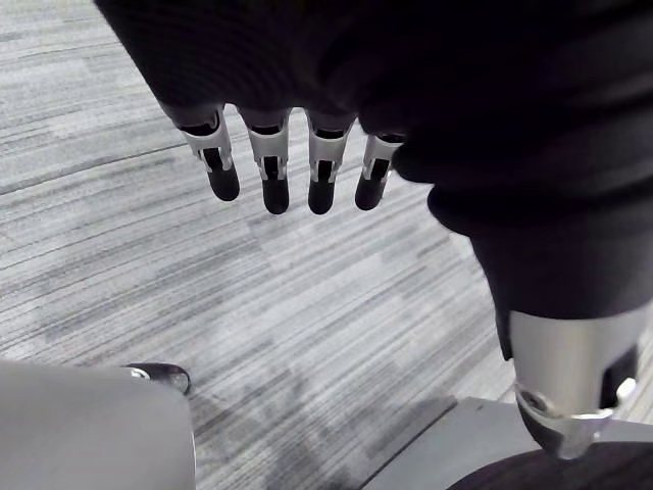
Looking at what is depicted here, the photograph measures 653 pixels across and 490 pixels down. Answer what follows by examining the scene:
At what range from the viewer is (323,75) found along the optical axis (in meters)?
0.063

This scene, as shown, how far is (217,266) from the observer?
1.863 ft

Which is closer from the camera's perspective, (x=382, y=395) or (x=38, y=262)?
(x=38, y=262)

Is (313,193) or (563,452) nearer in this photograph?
(563,452)

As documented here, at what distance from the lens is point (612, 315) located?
73mm

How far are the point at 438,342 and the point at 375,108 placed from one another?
2.368 ft

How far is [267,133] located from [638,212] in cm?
11.7

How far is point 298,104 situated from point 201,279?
531 mm

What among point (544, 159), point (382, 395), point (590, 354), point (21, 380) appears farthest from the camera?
point (382, 395)

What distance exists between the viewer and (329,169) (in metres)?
0.145

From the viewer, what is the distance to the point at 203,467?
484 mm

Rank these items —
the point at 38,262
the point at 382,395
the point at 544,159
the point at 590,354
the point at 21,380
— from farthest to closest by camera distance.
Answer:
the point at 382,395 → the point at 38,262 → the point at 21,380 → the point at 590,354 → the point at 544,159

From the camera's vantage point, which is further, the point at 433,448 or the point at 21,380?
the point at 433,448

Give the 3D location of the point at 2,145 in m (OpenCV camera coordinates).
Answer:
(-0.535, -0.176, 0.489)

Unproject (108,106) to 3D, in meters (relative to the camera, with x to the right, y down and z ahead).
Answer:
(-0.415, -0.272, 0.567)

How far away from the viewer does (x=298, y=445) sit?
54.3 cm

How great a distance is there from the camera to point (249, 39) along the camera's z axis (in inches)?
2.28

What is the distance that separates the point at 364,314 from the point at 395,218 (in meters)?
0.251

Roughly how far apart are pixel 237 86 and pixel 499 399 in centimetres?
86.7

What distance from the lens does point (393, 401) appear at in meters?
0.631

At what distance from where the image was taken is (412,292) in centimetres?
71.7

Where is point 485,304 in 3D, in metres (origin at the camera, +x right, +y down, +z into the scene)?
(0.386, 0.128, 0.793)

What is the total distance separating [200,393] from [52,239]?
0.338 m
